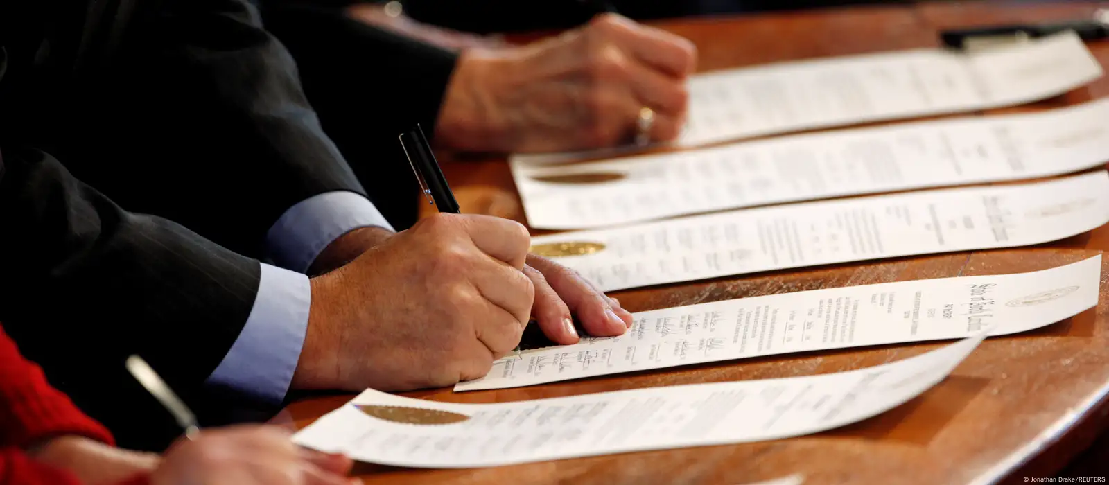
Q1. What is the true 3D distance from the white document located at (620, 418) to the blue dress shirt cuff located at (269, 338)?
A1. Best guess: 19 centimeters.

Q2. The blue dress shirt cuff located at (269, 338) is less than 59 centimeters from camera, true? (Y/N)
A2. N

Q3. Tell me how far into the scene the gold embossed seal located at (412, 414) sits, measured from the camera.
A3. That's 81 centimeters.

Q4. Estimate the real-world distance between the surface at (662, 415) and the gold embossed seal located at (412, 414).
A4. My estimate is 12 centimeters.

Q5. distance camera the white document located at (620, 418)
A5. I'd say 79 centimeters.

